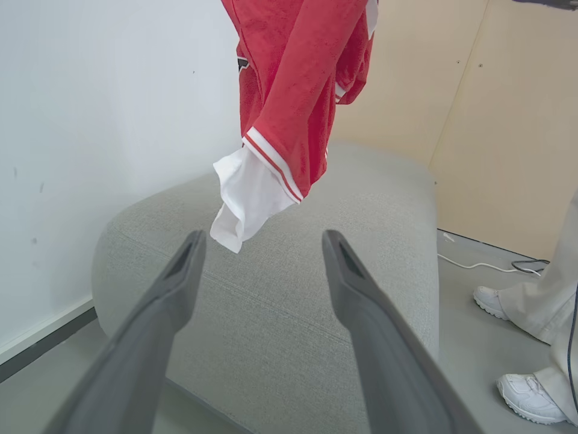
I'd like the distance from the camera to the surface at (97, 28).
46.3 centimeters

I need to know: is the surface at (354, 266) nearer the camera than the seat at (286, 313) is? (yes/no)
yes

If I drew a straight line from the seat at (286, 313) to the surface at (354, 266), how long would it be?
29.0 centimeters

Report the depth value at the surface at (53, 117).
44.0 centimeters

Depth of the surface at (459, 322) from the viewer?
92.1 centimeters

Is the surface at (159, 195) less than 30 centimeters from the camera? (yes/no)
no

